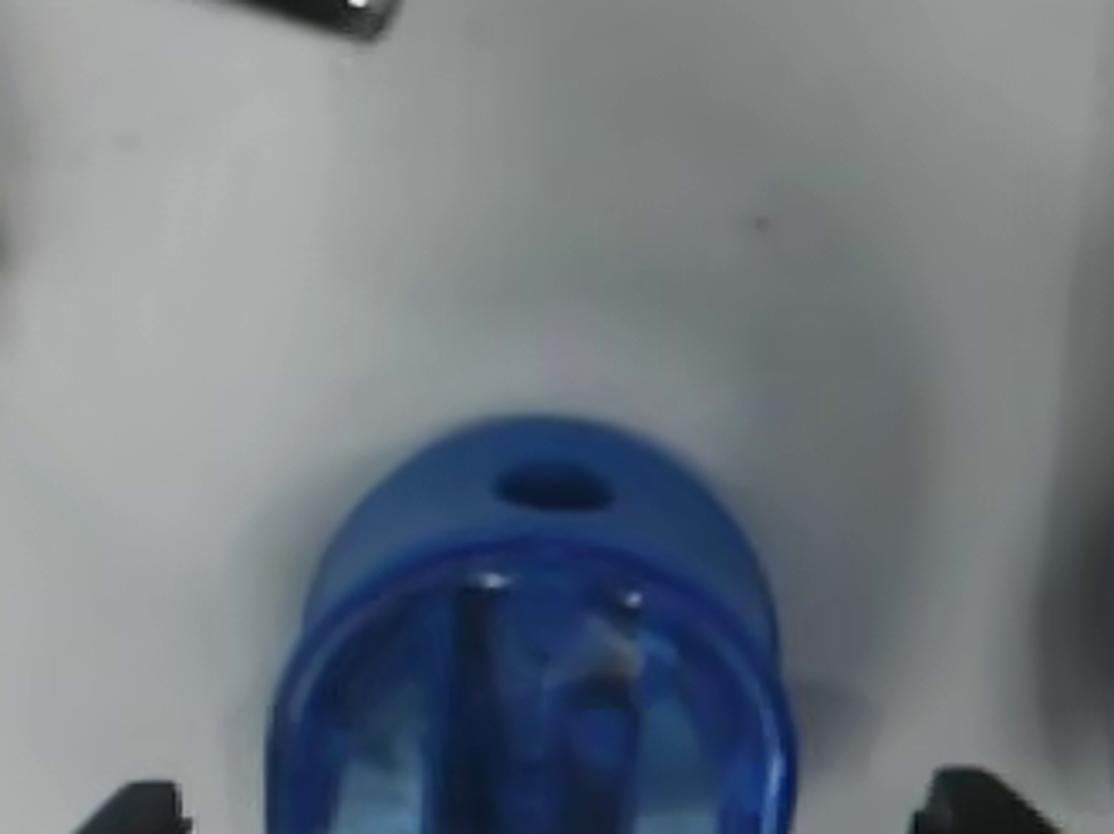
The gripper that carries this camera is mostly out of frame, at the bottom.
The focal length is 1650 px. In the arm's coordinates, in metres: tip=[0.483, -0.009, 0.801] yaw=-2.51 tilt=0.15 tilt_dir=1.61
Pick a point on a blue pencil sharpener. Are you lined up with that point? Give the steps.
Blue pencil sharpener: pixel (531, 744)
Spot straight below the gripper: (540, 822)
Gap right in the image ≈ 0.000 m
Gap up in the image ≈ 0.010 m
Image right, in the arm's axes = (cos(yaw), sin(yaw)) = (cos(-2.51), sin(-2.51)) = (-0.807, -0.590)
Image up, in the arm's axes = (-sin(yaw), cos(yaw)) = (0.590, -0.807)
Move = gap right · image right + gap up · image up = 0.000 · (-0.807, -0.590) + 0.010 · (0.590, -0.807) = (0.006, -0.008) m
New position = tip + move = (0.483, -0.009) + (0.006, -0.008) = (0.489, -0.017) m
Distance to move = √(0.006² + (-0.008)²) = 0.010 m
Lined up (within 0.02 m)? 0.010 < 0.02, so yes
